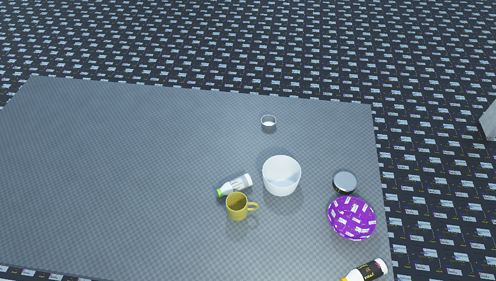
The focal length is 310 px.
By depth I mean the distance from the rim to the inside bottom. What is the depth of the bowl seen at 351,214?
5 cm
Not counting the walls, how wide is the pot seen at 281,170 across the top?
14 cm
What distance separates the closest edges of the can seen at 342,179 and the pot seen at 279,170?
12 cm
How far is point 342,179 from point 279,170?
23 cm
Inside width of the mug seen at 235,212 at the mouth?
7 cm
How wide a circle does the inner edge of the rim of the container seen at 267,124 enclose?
6 cm
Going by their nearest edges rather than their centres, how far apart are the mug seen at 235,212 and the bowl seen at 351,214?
23 cm
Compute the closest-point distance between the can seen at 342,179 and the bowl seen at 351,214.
4 cm
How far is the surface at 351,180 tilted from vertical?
90°
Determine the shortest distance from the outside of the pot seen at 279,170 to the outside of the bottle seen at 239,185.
4 cm
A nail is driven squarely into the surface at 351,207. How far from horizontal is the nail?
34°
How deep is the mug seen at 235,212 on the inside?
7 cm
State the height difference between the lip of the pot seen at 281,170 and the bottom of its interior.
7 cm
